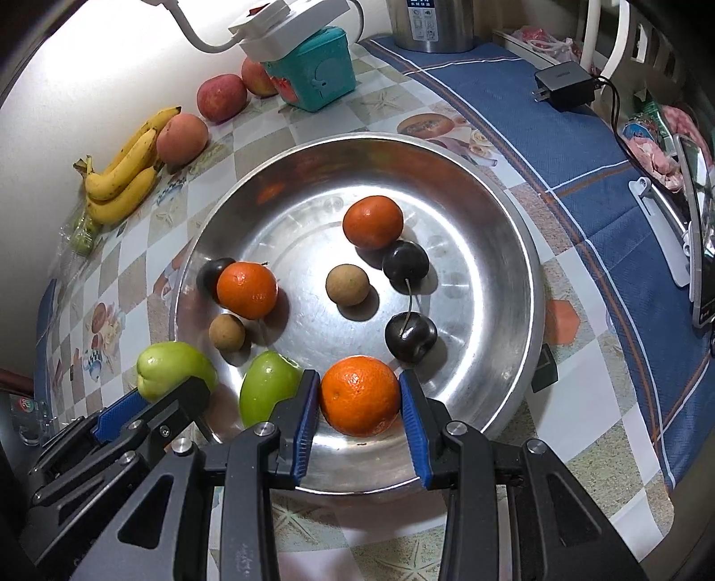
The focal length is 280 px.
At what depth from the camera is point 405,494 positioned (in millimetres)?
105

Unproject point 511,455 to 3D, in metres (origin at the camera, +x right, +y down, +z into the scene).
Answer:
(0.048, 0.046, 0.066)

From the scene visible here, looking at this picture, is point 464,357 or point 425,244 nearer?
point 464,357

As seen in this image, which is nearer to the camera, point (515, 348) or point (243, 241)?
point (515, 348)

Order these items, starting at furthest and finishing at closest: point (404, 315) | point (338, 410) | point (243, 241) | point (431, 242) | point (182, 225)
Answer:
point (182, 225), point (243, 241), point (431, 242), point (404, 315), point (338, 410)

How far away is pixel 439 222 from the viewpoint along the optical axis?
169mm

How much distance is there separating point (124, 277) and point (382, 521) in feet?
1.162

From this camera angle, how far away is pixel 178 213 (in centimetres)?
23.9

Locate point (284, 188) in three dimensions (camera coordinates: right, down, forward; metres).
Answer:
(-0.055, -0.092, 0.192)

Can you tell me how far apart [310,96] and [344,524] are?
365 millimetres

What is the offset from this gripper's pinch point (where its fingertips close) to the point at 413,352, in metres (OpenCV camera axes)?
(0.028, -0.014, 0.006)

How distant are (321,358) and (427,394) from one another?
0.067m

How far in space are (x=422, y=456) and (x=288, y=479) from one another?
0.039 m

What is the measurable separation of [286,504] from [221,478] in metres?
0.112

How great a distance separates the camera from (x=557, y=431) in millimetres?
118

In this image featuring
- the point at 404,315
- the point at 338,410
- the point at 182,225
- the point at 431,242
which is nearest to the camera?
the point at 338,410

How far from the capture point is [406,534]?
12.1 cm

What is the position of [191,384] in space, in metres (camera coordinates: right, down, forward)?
(-0.079, 0.037, 0.110)

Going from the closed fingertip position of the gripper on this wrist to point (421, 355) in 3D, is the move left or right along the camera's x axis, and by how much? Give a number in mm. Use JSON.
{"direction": "right", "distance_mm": 33}

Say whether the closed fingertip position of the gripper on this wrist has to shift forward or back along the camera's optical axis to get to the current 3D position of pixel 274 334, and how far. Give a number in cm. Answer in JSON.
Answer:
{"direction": "forward", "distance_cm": 4.7}

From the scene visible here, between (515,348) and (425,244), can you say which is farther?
(425,244)

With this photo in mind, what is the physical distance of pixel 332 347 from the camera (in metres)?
0.165

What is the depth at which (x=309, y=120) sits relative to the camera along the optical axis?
0.235m

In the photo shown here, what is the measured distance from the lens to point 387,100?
221mm

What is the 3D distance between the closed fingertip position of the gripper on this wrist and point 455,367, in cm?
5.7

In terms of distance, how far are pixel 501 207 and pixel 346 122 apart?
17.7 cm

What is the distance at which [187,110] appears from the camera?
0.286 meters
